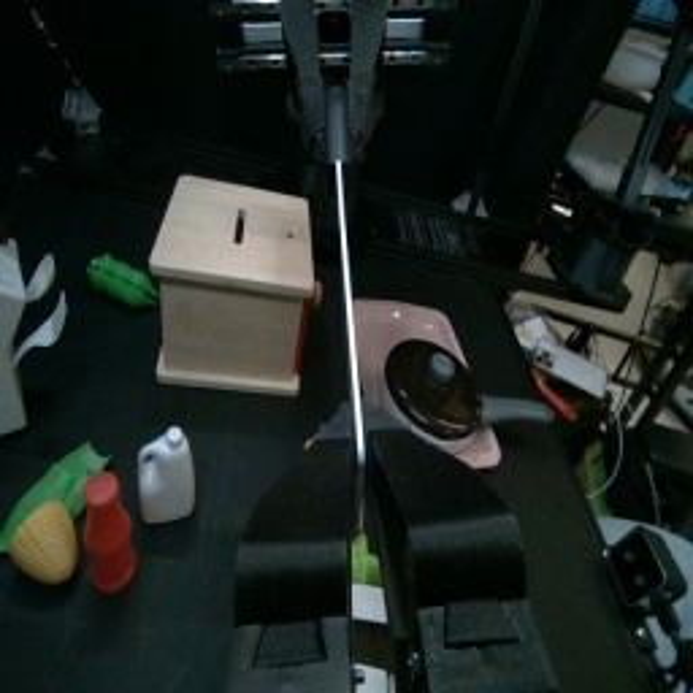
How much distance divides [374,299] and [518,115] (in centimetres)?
38.4

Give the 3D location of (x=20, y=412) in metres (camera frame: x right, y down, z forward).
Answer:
(-0.264, 0.038, 0.339)

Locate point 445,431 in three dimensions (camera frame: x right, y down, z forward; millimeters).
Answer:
(94, 59, 407)

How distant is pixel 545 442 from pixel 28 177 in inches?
27.75

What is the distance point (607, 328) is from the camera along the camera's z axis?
4.093 feet

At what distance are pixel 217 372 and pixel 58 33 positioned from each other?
457mm

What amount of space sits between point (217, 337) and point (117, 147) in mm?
424

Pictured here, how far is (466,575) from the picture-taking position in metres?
0.071

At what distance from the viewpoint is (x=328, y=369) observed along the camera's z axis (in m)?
0.476

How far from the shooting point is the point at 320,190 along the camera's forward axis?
60.0cm

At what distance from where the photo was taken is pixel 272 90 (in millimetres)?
681

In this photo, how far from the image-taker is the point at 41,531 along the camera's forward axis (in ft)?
0.901

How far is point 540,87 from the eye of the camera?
699mm

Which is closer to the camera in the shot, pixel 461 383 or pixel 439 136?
pixel 461 383

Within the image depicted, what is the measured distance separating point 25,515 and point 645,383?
1.564 meters

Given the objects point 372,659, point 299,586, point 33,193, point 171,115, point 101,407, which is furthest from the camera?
point 171,115

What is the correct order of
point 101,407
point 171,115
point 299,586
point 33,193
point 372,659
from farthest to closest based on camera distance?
point 171,115, point 33,193, point 101,407, point 372,659, point 299,586

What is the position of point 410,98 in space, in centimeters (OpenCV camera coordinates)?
(10.4, -31.2, 69.9)

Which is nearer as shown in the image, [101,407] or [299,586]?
[299,586]

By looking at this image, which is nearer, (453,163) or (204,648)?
(204,648)

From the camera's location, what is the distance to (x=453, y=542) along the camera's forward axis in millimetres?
72

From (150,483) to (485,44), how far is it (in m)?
0.671

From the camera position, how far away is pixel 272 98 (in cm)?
68.7
